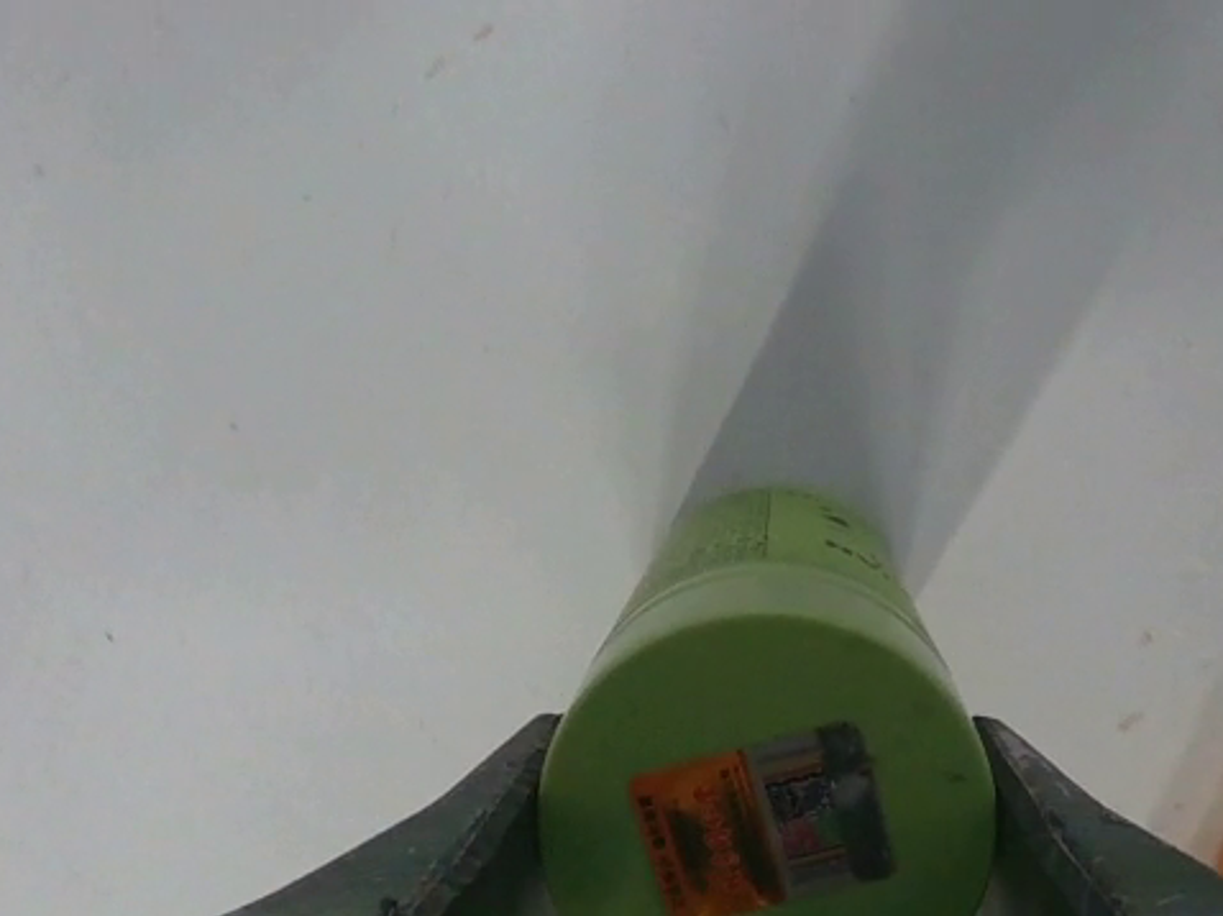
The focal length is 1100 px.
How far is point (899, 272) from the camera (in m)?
0.208
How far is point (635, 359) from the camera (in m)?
0.212
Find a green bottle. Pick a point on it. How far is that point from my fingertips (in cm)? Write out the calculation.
Where the fingertips would meet: at (772, 745), depth ≈ 14.9 cm
Green bottle: at (763, 773), depth ≈ 11.7 cm
Forward = object depth - fingertip depth = 11.7 - 14.9 = -3.2 cm
Right of the fingertips ≈ -0.1 cm
Down from the fingertips ≈ -0.1 cm
Straight-line distance = √(forward² + right² + down²) = √((-3.2)² + (-0.1)² + (-0.1)²) = 3.2 cm
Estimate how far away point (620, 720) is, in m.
0.116
